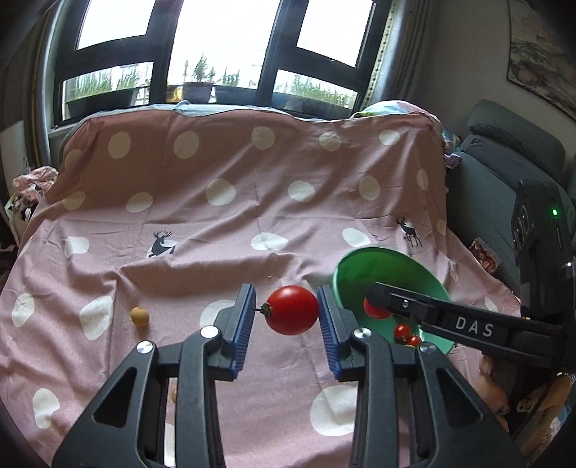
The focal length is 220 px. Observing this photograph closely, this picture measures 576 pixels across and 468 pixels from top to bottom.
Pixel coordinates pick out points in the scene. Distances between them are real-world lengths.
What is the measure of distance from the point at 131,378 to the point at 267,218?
16.67 inches

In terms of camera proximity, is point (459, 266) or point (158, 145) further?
point (459, 266)

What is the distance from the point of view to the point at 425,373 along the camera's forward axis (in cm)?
5.1

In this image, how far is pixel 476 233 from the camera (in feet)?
1.758

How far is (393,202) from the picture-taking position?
566mm

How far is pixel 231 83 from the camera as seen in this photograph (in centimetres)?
98.9

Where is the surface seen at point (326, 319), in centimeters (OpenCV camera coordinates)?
(1.6, 3.6, 9.0)

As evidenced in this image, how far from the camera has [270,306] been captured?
0.107 m

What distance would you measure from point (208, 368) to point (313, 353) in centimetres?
20.4

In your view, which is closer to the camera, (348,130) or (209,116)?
(209,116)

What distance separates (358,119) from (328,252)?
0.470 metres

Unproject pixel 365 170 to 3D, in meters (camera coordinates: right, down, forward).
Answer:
(0.218, -0.186, 0.583)

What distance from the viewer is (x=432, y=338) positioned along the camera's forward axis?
9.85 inches

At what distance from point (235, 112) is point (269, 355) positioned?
558 mm

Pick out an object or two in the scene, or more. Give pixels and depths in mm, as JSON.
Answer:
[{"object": "red tomato", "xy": [292, 310], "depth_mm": 104}, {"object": "green bowl", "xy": [378, 260], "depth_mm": 345}]

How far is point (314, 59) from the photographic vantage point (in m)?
0.956

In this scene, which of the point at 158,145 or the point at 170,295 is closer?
the point at 170,295

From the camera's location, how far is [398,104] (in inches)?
25.59
